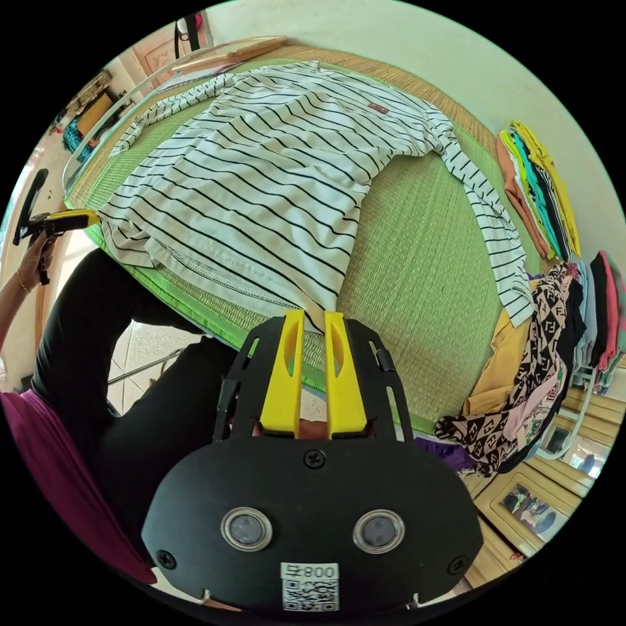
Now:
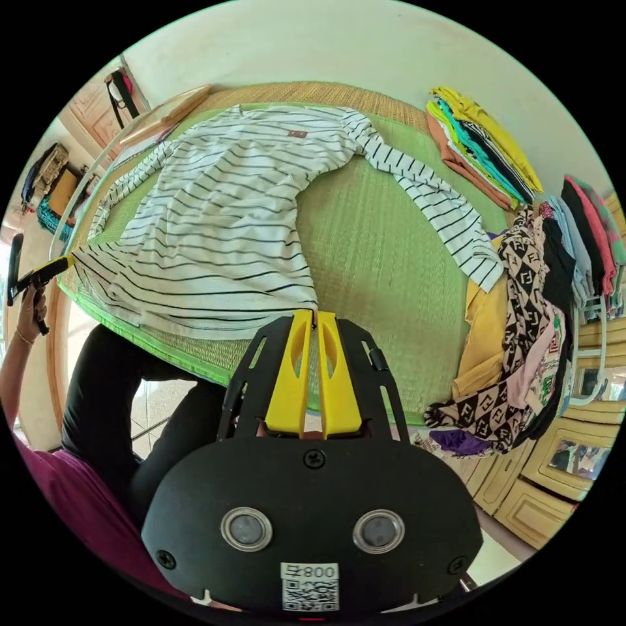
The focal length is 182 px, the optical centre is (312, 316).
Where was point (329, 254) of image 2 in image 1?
[395, 238]
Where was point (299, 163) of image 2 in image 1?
[381, 136]
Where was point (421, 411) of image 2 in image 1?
[435, 420]
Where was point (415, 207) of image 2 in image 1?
[476, 223]
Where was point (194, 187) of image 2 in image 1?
[256, 119]
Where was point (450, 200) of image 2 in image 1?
[505, 230]
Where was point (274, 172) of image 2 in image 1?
[353, 134]
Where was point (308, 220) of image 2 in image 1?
[378, 196]
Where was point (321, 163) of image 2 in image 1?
[404, 145]
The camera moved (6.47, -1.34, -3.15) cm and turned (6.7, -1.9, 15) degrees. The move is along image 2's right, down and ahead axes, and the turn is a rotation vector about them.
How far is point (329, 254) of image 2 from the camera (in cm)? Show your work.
Same point in image 1: (395, 238)
Lens distortion: too large to triangulate
Depth by eye: about 25.4 cm
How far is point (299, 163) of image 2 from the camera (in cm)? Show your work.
Same point in image 1: (381, 136)
Lens distortion: too large to triangulate
Depth by eye: about 25.7 cm
